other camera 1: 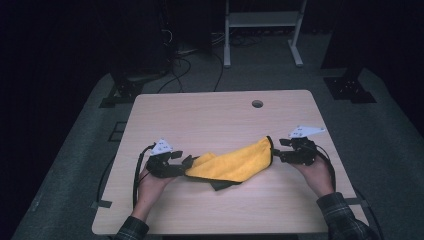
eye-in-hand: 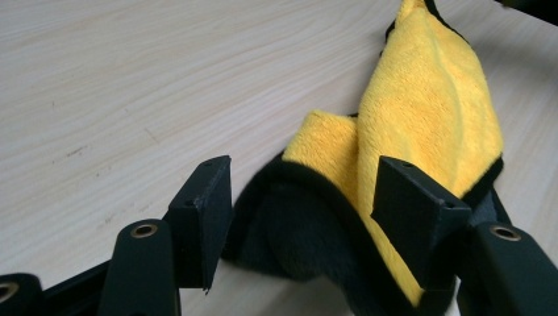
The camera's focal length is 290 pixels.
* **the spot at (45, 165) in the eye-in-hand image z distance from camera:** 177 millimeters.
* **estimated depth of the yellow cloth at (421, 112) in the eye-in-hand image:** 176 millimeters.
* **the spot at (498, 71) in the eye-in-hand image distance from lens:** 312 millimeters.
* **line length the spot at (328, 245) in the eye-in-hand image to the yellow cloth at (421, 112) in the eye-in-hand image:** 120 millimeters.
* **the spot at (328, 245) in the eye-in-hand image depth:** 100 millimeters.
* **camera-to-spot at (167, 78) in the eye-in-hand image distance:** 241 millimeters.
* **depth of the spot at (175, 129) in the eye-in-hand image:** 207 millimeters.
